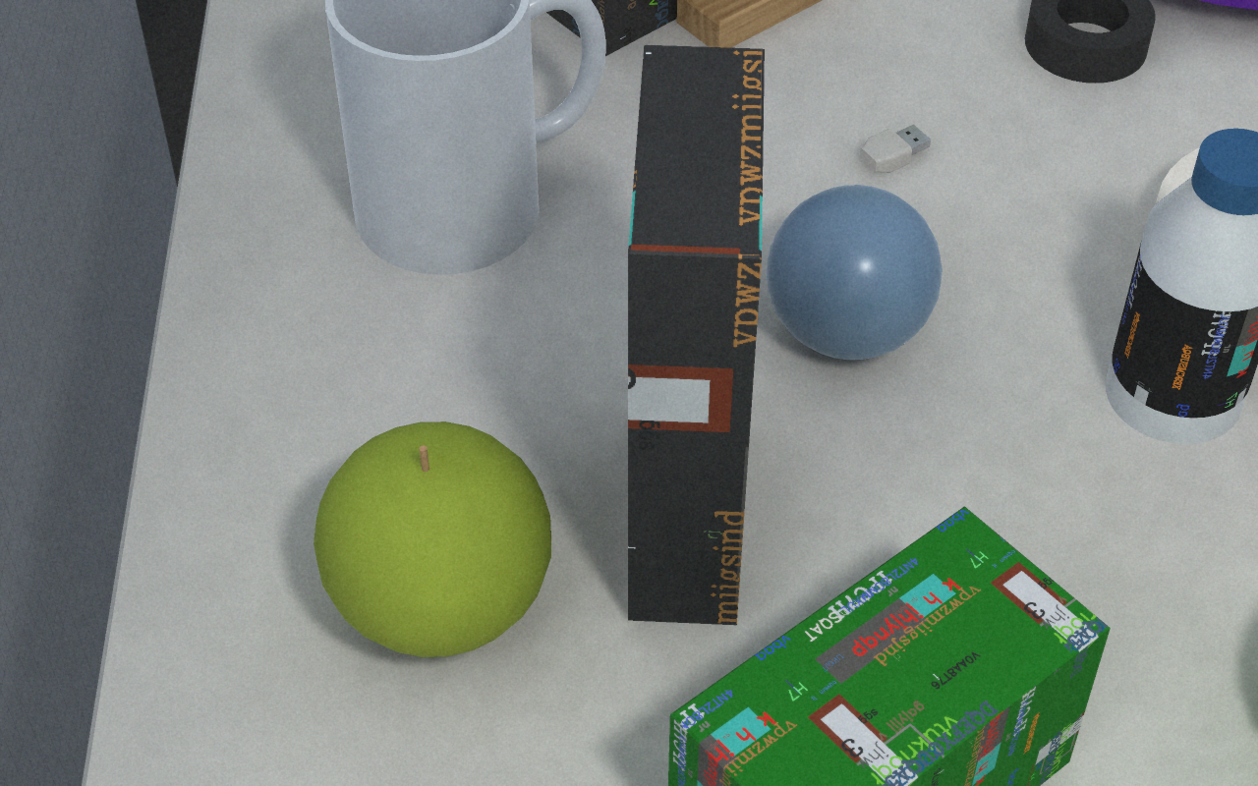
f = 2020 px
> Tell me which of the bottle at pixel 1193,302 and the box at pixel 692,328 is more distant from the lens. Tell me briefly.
Farther: the bottle
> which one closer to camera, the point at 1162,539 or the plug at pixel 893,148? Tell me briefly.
That would be the point at 1162,539.
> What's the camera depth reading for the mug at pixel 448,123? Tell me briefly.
Estimated at 76.0 cm.
